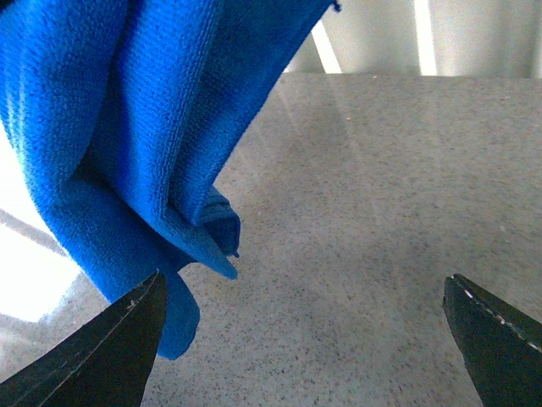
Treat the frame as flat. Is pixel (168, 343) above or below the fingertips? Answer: In the frame, pixel (168, 343) is below the fingertips.
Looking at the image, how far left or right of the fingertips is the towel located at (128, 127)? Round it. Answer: That's 6 cm to the left.
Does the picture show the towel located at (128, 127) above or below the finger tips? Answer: The towel located at (128, 127) appears above the finger tips in the picture.
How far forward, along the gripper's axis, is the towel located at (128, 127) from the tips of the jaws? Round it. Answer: 4 cm more.
